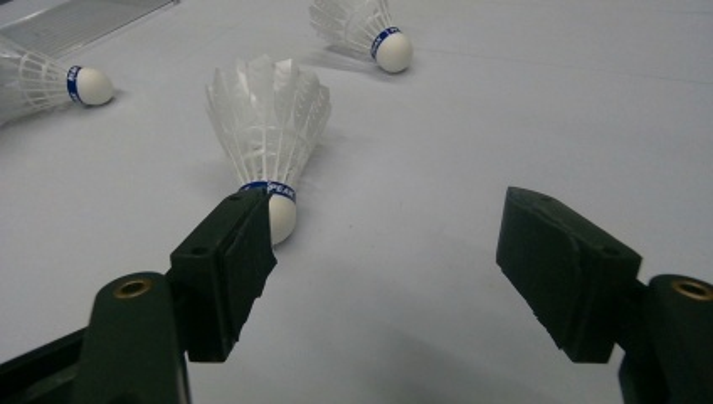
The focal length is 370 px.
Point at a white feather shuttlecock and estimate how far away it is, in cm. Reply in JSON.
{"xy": [268, 96], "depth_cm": 16.4}
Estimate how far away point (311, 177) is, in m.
0.19
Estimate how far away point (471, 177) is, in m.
0.18
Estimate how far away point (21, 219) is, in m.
0.19
